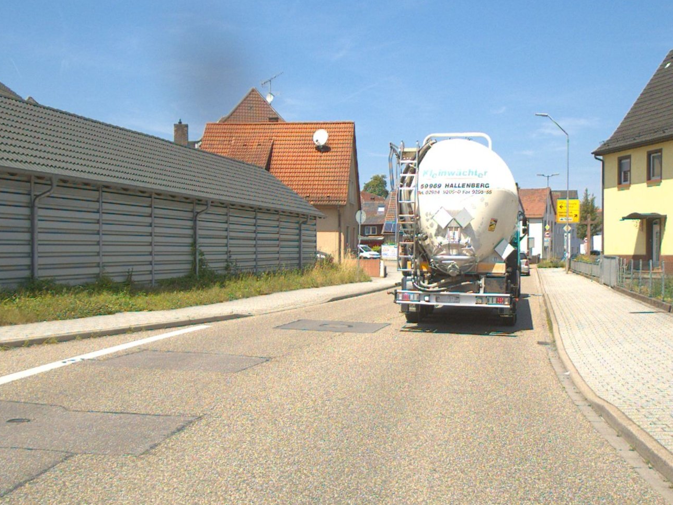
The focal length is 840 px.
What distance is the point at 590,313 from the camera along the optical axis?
20570mm

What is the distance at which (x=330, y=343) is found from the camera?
14.9 meters

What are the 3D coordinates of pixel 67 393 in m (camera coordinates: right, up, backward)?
(-2.93, -1.46, -9.32)

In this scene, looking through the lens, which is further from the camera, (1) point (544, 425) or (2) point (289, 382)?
(2) point (289, 382)

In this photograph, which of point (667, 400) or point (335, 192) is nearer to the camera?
point (667, 400)

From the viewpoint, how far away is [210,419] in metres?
7.96

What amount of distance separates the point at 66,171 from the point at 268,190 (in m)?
16.7

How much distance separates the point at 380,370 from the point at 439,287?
5.38 m

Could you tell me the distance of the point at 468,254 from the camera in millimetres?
16318

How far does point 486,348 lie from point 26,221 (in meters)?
9.89

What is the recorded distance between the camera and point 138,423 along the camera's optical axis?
769cm

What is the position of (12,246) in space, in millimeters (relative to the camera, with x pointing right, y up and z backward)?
(-6586, 114, -17458)

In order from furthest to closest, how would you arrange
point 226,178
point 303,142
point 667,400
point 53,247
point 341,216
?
point 303,142 → point 341,216 → point 226,178 → point 53,247 → point 667,400

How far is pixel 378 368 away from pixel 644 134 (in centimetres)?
3655

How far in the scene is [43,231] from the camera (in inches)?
727

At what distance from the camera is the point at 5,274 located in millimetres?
17219

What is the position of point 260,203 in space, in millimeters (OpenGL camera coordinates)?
(-2813, 1735, -31514)

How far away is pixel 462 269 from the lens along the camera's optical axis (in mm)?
16577

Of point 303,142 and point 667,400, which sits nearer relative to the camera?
point 667,400

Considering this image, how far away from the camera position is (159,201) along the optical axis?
78.1ft

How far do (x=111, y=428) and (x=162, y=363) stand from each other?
4332 millimetres

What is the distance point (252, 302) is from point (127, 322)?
881 cm

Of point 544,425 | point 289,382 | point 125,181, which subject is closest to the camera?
point 544,425
